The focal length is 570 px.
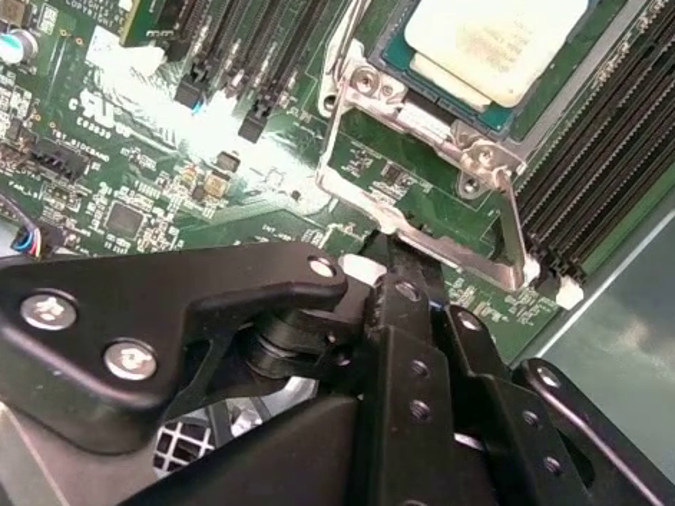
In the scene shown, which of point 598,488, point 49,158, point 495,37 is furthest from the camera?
point 49,158

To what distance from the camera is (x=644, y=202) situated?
200 mm

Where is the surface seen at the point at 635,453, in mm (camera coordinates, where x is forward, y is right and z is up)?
(100, 55, -37)

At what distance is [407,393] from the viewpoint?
8.4cm

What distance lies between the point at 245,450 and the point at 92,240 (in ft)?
0.54

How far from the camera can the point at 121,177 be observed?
20.1 cm

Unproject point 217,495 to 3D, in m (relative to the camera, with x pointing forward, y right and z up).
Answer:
(0.061, -0.013, -0.027)

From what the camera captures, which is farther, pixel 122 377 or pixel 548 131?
pixel 548 131

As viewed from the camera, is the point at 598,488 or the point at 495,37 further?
the point at 495,37

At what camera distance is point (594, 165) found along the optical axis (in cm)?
19.2

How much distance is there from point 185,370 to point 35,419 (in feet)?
0.09

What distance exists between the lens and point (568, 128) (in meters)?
0.19

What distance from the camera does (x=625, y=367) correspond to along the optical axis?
0.18 metres

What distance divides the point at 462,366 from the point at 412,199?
4.04 inches

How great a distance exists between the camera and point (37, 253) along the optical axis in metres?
0.19

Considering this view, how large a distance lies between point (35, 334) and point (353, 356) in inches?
2.24

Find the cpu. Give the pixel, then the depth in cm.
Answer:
(502, 16), 16.6 cm

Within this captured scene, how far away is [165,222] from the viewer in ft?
0.69
